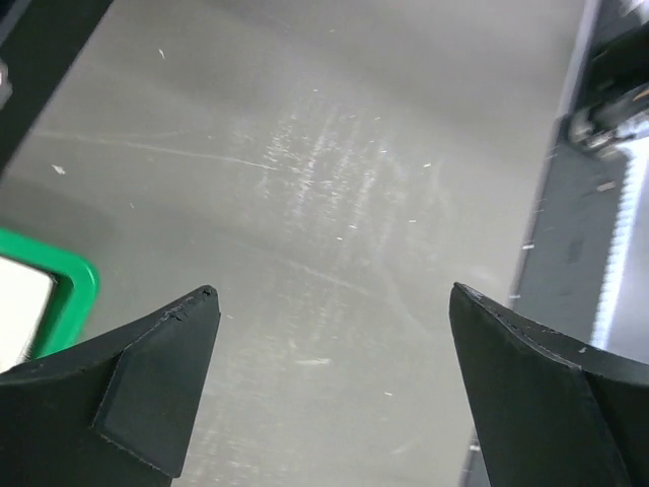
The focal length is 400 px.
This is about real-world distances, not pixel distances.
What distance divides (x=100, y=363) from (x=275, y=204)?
0.815 feet

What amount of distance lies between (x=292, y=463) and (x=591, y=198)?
1.313 ft

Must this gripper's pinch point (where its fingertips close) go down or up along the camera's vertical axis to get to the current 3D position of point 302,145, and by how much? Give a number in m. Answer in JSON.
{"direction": "up", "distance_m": 0.101}

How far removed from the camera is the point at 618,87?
0.418 metres

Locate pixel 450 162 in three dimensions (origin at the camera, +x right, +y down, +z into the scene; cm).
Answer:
(11.4, -7.7, 37.4)

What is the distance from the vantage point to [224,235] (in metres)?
0.307

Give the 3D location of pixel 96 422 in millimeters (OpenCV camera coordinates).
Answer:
(-45, 34, 75)

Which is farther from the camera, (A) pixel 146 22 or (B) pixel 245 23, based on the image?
(B) pixel 245 23

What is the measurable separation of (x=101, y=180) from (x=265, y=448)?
237 mm

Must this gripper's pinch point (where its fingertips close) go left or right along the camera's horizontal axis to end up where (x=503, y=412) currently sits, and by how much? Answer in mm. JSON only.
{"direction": "right", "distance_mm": 43}

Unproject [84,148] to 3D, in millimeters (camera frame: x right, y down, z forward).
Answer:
(-174, -68, 279)

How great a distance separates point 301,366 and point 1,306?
0.673 feet

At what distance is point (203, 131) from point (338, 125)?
0.112 meters

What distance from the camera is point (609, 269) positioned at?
42.7 cm

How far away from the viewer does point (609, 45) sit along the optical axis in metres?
0.424

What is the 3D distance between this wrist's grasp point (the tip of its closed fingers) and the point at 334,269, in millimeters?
184

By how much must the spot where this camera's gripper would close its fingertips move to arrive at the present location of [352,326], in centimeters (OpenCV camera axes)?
(1.8, 5.0, 18.7)

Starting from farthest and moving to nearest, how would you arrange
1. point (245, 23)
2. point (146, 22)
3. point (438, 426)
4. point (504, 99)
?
point (504, 99) → point (438, 426) → point (245, 23) → point (146, 22)

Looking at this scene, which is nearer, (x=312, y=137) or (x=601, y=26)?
(x=312, y=137)

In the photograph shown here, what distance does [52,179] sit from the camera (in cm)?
27.2

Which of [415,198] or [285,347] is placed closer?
[285,347]

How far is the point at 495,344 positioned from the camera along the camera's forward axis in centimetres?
10.5

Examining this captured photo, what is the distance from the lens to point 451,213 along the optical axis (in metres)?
0.372

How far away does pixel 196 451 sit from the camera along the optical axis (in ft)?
0.962

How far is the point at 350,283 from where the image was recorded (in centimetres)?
33.8

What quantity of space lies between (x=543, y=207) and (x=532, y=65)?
0.150 meters

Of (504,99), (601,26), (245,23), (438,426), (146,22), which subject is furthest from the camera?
(601,26)
